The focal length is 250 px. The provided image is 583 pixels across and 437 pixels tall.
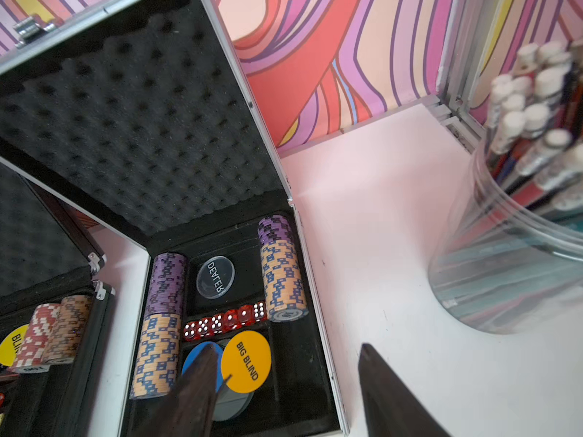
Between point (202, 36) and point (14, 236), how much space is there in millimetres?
356

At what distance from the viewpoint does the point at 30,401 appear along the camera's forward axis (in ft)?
0.92

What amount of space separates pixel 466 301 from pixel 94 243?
43.5 cm

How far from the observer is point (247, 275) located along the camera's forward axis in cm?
30.6

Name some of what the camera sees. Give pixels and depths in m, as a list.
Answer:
- smaller silver case [129, 124]: 0.220 m

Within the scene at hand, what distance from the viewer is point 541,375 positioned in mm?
194

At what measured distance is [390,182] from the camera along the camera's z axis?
1.070ft

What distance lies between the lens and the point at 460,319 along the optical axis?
21.9cm

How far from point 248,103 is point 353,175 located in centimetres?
18.5

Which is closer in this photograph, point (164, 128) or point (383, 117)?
point (164, 128)

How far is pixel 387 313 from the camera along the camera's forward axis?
244mm

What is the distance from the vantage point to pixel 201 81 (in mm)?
206

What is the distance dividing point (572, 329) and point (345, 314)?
0.18 meters

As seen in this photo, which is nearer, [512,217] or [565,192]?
[565,192]

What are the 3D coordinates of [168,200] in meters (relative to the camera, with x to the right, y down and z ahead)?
(-0.148, -0.020, 0.292)

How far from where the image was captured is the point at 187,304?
300 mm

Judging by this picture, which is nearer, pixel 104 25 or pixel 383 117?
pixel 104 25

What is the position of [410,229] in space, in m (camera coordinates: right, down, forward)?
(0.136, 0.012, 0.283)
